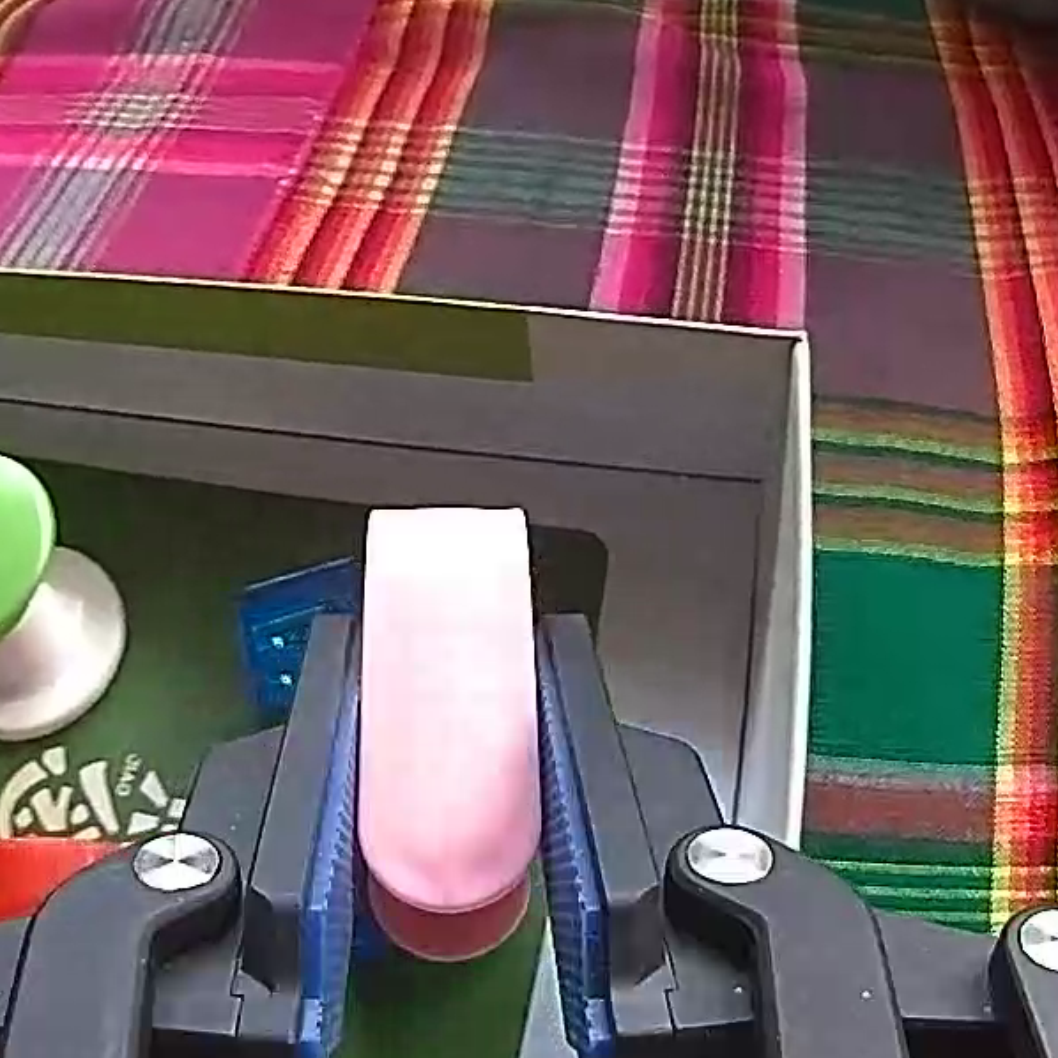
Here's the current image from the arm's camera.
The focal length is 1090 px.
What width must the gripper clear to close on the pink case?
~17 mm
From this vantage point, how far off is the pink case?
~101 mm
